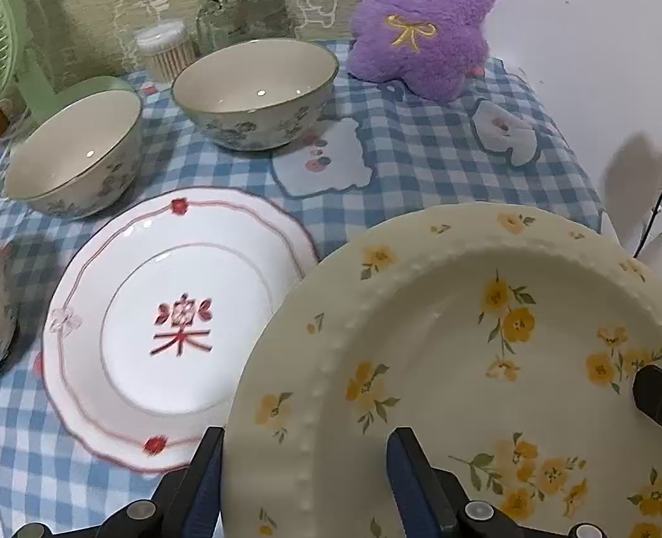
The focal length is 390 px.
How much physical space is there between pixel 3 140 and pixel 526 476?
65.2 cm

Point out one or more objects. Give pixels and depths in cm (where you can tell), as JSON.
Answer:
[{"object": "glass jar", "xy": [243, 0]}, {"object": "red character", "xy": [181, 330], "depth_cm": 22.1}, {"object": "blue checked tablecloth", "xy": [404, 171], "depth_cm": 29.3}, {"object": "purple plush toy", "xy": [423, 7]}]

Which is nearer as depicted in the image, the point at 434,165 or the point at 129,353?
the point at 129,353

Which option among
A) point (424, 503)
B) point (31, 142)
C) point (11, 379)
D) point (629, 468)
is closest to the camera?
point (424, 503)

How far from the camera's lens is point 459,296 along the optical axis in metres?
0.140

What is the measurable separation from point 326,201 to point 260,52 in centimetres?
15.7

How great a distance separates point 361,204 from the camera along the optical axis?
0.917 feet

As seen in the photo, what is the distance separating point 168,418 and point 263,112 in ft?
0.642

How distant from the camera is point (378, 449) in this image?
0.115 meters

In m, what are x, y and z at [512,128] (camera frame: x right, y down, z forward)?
(0.171, -0.139, 0.325)

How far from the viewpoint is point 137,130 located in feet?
0.795

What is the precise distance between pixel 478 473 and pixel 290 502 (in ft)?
0.225

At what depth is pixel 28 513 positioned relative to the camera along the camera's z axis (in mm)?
156

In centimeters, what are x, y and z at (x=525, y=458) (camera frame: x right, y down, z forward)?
(7.3, 6.6, 11.7)

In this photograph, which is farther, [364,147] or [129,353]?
[364,147]

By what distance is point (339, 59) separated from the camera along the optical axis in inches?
15.60

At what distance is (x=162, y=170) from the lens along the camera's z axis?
12.16 inches

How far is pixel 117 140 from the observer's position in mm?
277
